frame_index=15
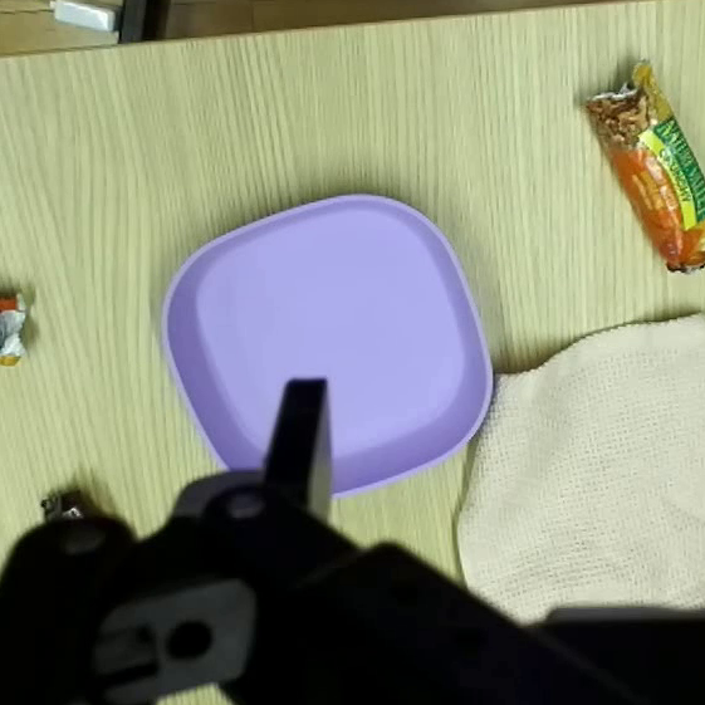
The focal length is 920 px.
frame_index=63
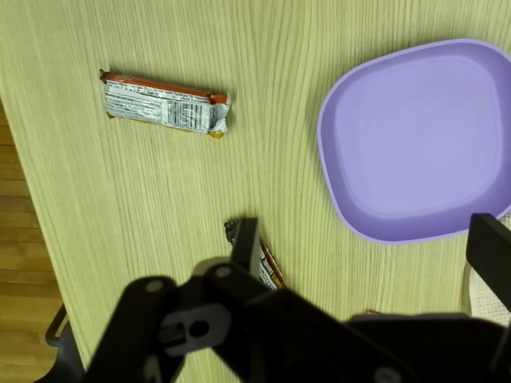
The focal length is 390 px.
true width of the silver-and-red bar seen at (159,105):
39 mm
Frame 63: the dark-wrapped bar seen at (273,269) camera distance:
438 mm
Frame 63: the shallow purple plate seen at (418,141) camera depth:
380 mm
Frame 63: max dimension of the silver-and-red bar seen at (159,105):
113 mm
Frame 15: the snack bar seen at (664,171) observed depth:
531 mm
